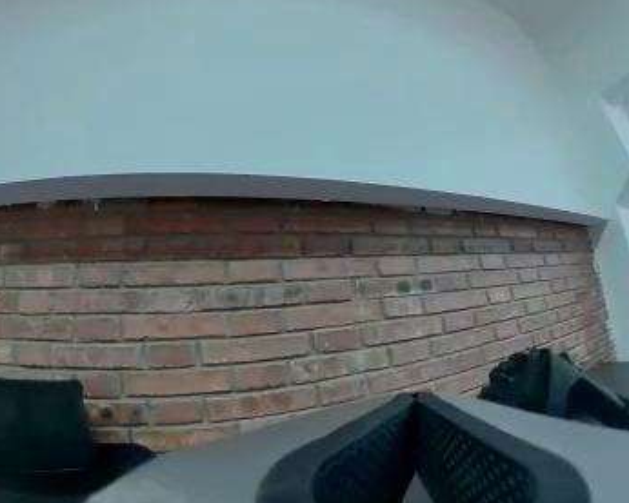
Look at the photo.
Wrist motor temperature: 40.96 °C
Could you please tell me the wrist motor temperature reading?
40.96 °C

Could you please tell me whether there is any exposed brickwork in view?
Yes, there is.

which is nearer, the brick wall at pixel (215, 309) or the point at (551, 82)
brick wall at pixel (215, 309)

Need depth of the point at (428, 162) from the camera. Use cm.
65.3

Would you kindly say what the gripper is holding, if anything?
Nothing; it appears empty.

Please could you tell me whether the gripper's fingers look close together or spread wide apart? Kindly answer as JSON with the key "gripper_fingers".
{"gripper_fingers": "close together"}

